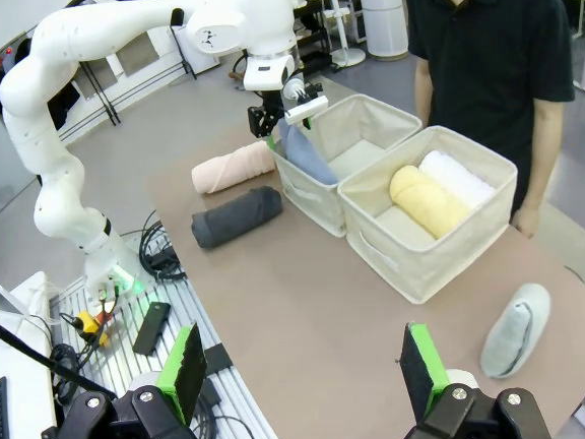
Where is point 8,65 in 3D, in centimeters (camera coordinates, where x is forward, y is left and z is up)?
(286.1, 303.8, 168.2)

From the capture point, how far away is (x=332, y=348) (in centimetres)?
59.8

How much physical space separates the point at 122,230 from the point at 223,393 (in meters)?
1.997

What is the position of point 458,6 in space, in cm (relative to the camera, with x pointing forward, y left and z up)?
(61.2, -33.5, 43.7)

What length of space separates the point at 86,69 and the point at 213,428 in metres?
4.051

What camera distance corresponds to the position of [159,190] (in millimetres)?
1041

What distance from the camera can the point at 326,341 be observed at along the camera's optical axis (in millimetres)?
610

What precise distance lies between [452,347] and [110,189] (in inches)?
115.57

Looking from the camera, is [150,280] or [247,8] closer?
[247,8]

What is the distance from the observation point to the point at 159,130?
326.4 cm

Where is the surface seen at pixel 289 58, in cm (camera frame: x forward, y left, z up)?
(58.9, 0.5, 27.4)

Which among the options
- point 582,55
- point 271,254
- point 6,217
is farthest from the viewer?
point 6,217

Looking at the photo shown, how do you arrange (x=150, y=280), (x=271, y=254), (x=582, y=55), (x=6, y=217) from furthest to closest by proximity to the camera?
(x=6, y=217), (x=582, y=55), (x=150, y=280), (x=271, y=254)

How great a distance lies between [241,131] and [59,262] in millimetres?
2109

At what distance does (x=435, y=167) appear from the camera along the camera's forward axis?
2.340 ft

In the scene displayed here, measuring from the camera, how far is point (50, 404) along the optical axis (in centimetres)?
71.4

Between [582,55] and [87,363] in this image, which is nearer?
[87,363]

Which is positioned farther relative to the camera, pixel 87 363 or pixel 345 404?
pixel 87 363

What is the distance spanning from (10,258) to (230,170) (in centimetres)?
298.8

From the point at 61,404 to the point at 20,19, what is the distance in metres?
3.973

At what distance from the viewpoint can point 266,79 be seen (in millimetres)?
577

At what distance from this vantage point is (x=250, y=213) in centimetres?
79.5

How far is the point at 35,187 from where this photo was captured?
11.149 feet
